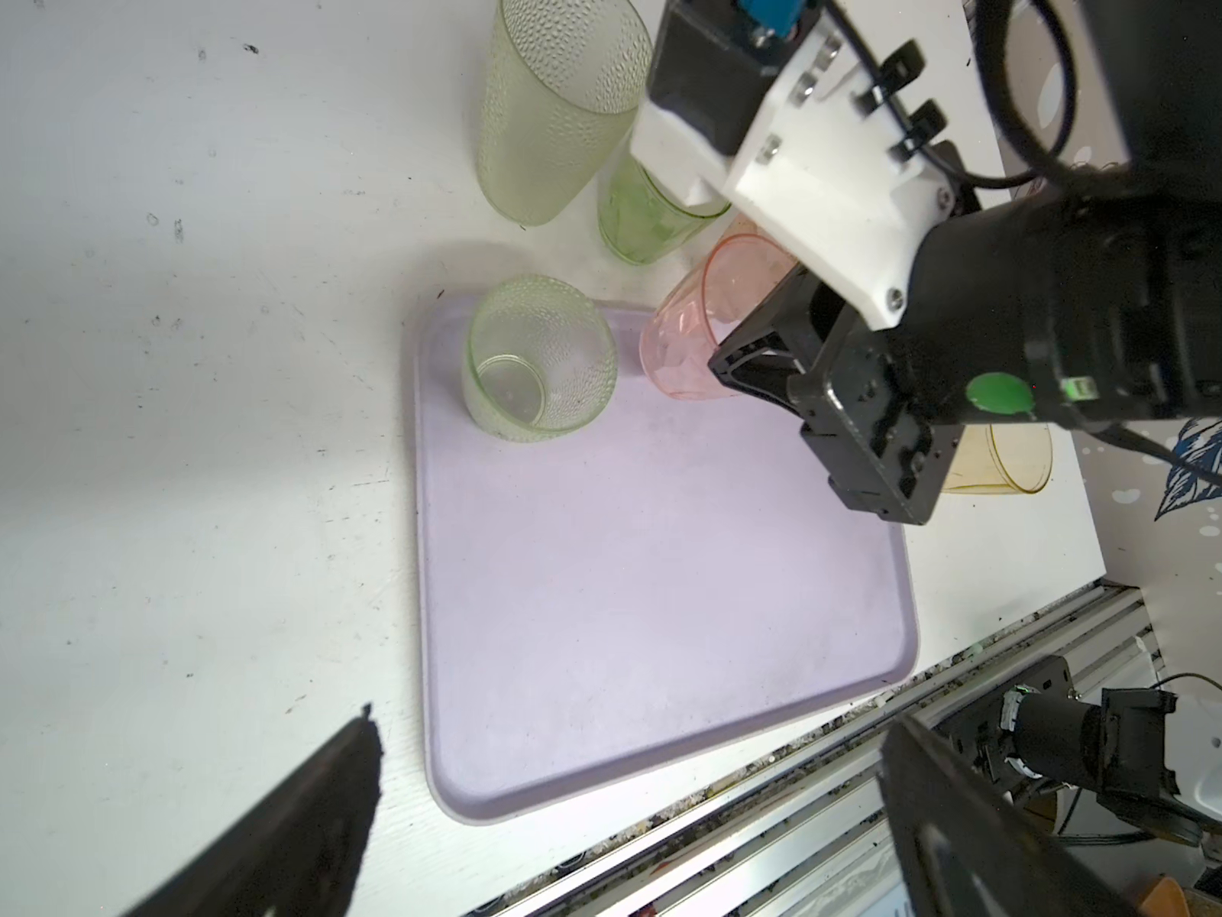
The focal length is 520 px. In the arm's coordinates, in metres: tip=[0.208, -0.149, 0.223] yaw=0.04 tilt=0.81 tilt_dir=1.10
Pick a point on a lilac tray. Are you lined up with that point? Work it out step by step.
Lilac tray: pixel (660, 597)
Where the gripper would land if it went straight down: (446, 632)
Error right in the image ≈ 0.132 m
Error up in the image ≈ 0.014 m
Image right, in the arm's axes = (cos(yaw), sin(yaw)) = (cos(0.04), sin(0.04)) = (0.999, 0.040)
Image up, in the arm's axes = (-sin(yaw), cos(yaw)) = (-0.040, 0.999)
Move = error right * image right + error up * image up = 0.132 * (0.999, 0.040) + 0.014 * (-0.040, 0.999) = (0.131, 0.019) m
New position = tip + move = (0.208, -0.149) + (0.131, 0.019) = (0.339, -0.130) m
Distance to move = sqrt(0.131^2 + 0.019^2) = 0.132 m
Lined up (within 0.02 m)? 0.132 >= 0.02, so no
